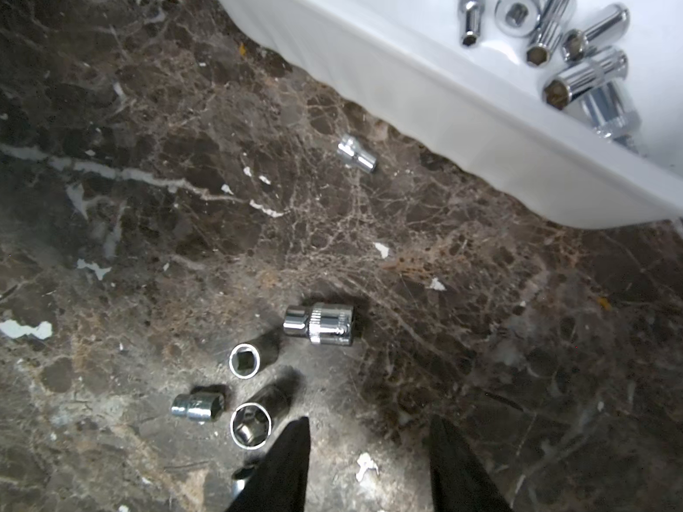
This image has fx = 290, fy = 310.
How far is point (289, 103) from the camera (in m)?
0.143
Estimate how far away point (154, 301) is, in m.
0.141
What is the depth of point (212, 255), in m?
0.140
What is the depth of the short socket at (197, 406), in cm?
12.3
